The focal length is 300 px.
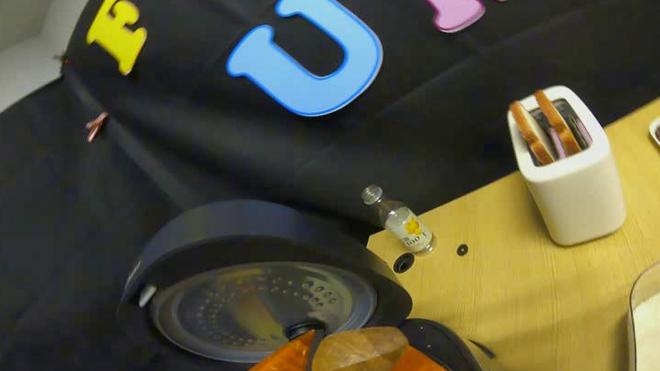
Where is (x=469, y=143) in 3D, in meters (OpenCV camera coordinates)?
(0.315, -0.113, 0.607)

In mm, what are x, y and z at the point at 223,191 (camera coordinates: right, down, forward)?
(-299, 16, 786)

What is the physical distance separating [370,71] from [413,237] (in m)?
0.392

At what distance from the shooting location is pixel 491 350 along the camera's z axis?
0.985 ft

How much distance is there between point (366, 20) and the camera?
49.2cm

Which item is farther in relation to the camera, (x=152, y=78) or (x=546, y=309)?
(x=152, y=78)

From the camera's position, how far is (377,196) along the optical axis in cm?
55.6

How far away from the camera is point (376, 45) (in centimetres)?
52.0

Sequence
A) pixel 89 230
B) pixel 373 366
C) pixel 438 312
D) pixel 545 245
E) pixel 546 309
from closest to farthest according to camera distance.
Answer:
1. pixel 373 366
2. pixel 546 309
3. pixel 545 245
4. pixel 438 312
5. pixel 89 230

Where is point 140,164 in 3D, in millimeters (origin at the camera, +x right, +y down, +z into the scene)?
(-582, -80, 763)

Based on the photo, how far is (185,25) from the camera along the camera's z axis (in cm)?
58.6

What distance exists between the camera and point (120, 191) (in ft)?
2.627

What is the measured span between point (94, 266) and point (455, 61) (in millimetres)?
1145

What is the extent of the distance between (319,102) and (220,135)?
0.288m

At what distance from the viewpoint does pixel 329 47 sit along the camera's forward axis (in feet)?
1.806

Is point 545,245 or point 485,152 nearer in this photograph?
point 545,245

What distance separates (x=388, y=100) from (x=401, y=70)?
0.079 m

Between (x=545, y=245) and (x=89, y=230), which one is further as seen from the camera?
(x=89, y=230)

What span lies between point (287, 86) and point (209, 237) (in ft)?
1.866

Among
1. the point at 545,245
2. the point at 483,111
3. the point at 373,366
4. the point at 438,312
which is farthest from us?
the point at 483,111

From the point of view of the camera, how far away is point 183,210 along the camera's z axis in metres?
0.812

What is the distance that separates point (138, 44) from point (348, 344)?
0.942 meters

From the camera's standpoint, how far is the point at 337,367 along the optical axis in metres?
0.082
